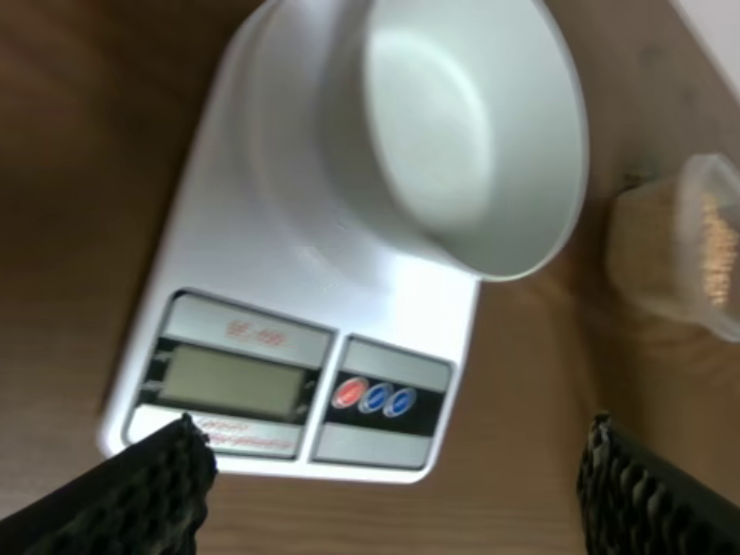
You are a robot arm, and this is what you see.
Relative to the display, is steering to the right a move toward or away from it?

away from

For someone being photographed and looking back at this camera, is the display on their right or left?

right

